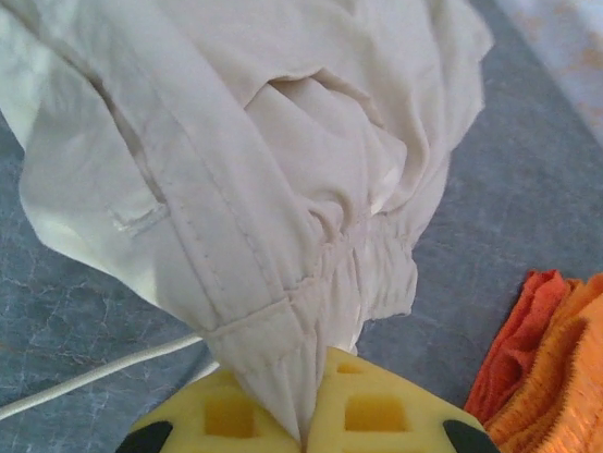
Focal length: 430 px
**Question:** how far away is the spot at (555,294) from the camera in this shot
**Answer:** Approximately 0.405 meters.

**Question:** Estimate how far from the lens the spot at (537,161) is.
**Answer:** Approximately 0.445 meters.

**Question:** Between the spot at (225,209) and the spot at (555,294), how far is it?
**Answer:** Approximately 0.426 meters.

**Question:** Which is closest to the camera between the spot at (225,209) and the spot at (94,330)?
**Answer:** The spot at (225,209).

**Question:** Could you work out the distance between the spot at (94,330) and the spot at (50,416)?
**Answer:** Approximately 0.047 meters.

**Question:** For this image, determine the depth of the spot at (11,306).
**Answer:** Approximately 0.223 meters.

